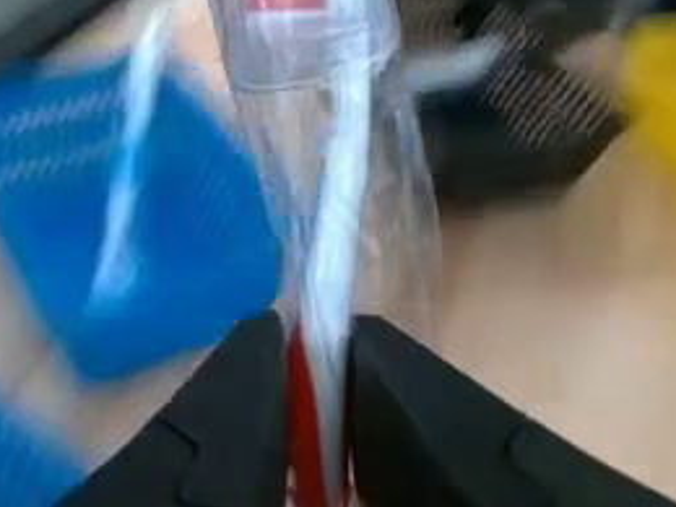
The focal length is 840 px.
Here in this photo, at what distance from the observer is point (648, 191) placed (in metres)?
0.475

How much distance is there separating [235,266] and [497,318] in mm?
136

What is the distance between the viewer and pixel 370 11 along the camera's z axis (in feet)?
0.361

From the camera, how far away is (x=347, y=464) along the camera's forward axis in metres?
0.100

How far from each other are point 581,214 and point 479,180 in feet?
0.215

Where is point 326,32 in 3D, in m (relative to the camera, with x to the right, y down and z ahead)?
(-0.002, -0.029, 0.109)

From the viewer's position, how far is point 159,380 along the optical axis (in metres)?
0.338

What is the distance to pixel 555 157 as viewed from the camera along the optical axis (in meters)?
0.427

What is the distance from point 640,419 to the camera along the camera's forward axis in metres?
0.362

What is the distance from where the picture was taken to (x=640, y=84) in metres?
0.486

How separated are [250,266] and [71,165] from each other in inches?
5.41

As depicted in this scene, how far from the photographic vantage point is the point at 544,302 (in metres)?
0.402

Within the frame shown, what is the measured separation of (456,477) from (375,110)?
0.186 ft

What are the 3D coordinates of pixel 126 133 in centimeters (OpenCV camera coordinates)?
(-9.8, -5.5, 37.8)

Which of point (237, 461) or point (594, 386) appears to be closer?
point (237, 461)

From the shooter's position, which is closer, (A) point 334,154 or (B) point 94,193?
(A) point 334,154

